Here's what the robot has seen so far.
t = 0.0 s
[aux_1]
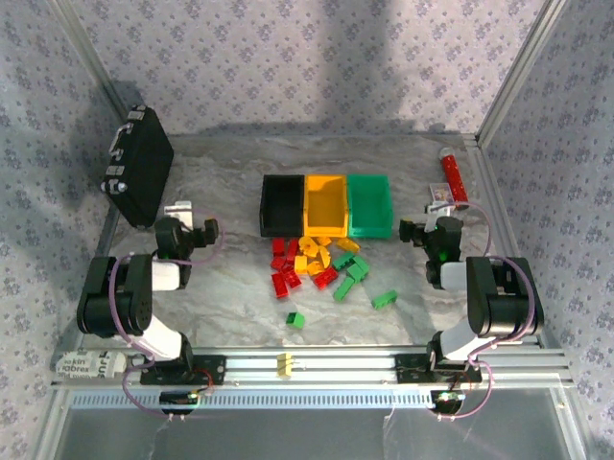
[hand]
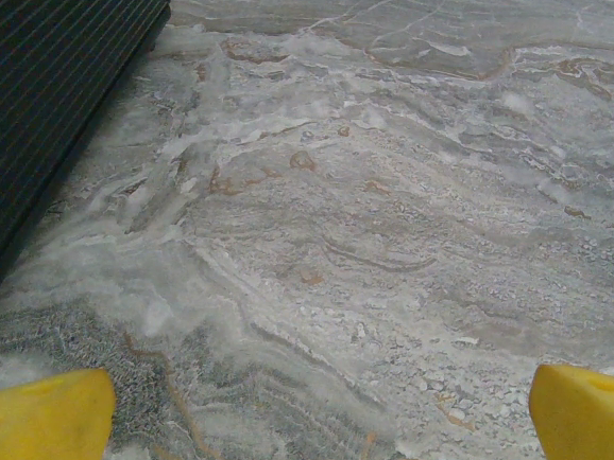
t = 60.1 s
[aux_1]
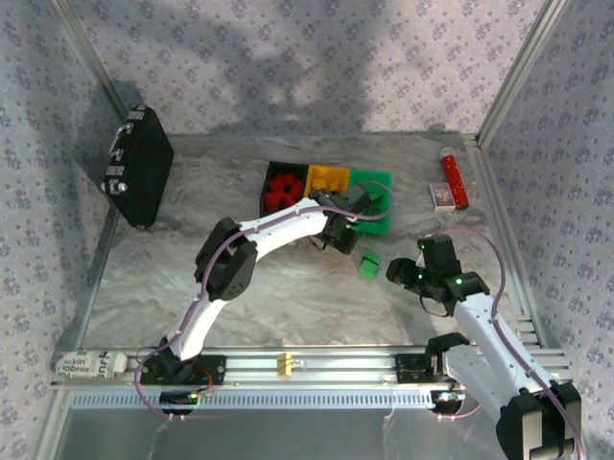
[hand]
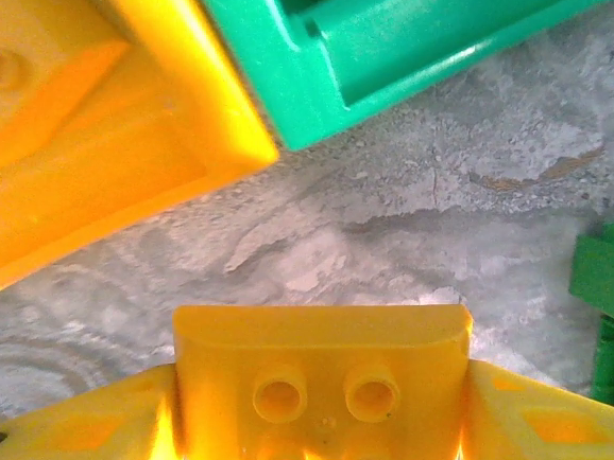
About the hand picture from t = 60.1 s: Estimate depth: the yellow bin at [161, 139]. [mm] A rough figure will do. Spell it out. Eighty-five millimetres
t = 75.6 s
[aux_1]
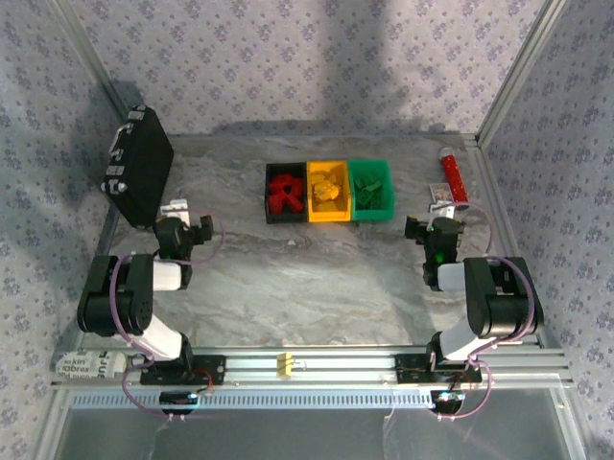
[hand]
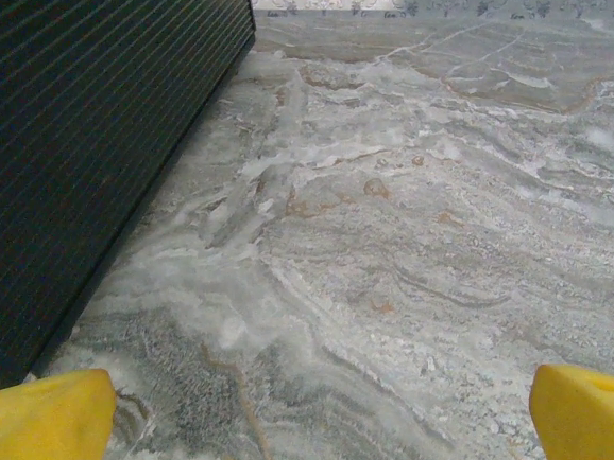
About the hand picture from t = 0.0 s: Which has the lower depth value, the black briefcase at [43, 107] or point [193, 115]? The black briefcase at [43, 107]
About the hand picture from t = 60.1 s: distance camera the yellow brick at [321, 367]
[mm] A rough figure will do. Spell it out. Seventy-six millimetres
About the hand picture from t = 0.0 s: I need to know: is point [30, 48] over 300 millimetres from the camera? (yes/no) No
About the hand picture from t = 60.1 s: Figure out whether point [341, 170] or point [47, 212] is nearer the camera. Point [47, 212]
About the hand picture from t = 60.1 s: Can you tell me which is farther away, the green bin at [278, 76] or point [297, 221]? Point [297, 221]
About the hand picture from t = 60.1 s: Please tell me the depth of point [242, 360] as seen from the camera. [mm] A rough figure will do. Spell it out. Seventy-seven millimetres
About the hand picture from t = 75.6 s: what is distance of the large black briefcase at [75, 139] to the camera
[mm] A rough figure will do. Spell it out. One hundred sixty-six millimetres
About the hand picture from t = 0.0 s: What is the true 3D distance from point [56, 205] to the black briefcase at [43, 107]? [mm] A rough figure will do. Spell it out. Fifty millimetres
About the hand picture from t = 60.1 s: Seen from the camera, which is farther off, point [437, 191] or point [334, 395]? Point [437, 191]
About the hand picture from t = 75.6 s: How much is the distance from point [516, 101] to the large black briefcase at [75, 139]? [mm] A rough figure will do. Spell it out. Two hundred sixty-two millimetres
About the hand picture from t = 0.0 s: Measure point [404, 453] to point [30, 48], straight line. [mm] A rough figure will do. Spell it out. Two hundred nineteen millimetres
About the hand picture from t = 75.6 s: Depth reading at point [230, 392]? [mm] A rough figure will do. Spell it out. One hundred sixty-two millimetres
